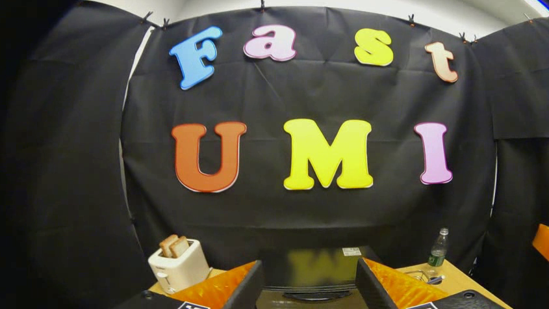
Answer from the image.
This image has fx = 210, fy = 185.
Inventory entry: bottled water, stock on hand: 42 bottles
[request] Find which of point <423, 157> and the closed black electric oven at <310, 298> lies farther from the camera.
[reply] point <423, 157>
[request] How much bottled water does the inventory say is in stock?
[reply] The inventory lists 42 bottles of water in stock.
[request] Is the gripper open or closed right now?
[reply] The gripper is open, with its two orange fingers apart.
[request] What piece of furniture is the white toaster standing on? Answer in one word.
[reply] Table
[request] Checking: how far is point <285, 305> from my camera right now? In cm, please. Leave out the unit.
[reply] 31.3
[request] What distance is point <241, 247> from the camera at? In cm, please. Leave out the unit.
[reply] 70.4
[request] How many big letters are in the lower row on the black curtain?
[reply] There are three letters in the lower row.
